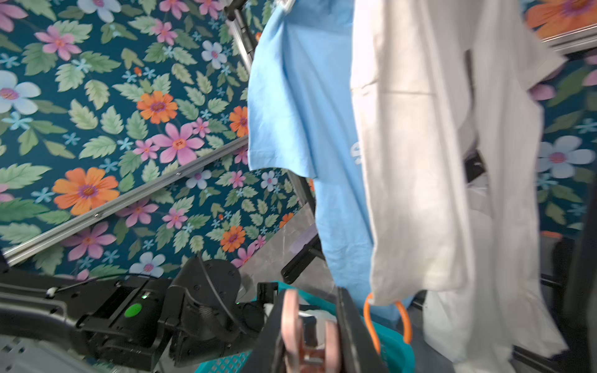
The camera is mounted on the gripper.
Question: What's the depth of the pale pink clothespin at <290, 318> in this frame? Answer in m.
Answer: 0.069m

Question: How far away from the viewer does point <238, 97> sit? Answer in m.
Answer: 0.835m

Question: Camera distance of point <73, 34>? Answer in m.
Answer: 0.526m

